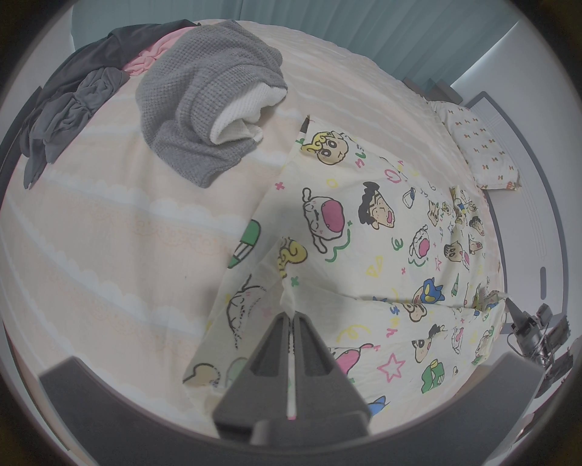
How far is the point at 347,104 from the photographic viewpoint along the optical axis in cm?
22.1

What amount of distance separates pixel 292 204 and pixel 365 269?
84 millimetres

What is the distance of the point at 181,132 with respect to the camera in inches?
3.77

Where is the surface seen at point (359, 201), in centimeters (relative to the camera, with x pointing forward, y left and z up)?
(13.2, -6.2, 2.8)

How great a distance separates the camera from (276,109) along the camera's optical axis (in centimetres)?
16.0

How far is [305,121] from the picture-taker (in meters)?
0.160

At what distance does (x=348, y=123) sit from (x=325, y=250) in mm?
198

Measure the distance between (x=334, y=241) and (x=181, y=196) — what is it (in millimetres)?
129

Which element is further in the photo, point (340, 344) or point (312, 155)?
point (312, 155)

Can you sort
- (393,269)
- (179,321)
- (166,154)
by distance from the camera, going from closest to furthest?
(179,321), (166,154), (393,269)

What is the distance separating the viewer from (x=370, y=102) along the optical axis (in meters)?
0.253

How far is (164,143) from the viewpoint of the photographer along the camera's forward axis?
0.100m

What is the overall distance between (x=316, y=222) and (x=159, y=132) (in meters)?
0.154

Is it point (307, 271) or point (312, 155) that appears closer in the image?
point (307, 271)

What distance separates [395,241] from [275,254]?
0.413ft

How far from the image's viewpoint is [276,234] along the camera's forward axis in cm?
11.5

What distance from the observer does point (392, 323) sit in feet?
0.337

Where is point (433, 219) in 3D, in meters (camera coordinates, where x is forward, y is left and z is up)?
(0.184, -0.215, 0.020)

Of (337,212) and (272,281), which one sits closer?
(272,281)

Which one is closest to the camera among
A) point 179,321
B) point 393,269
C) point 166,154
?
point 179,321

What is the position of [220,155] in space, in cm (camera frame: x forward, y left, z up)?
(11.4, 5.7, 6.3)

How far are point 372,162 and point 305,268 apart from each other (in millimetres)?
133

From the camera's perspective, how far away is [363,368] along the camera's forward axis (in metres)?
0.094
